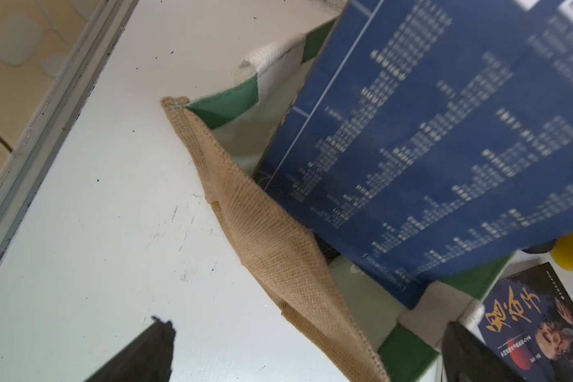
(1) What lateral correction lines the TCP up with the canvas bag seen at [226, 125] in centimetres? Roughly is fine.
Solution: 5 left
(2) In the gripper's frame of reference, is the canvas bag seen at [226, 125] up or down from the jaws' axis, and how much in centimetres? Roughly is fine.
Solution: 4 up
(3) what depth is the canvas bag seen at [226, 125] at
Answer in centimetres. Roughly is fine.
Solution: 17
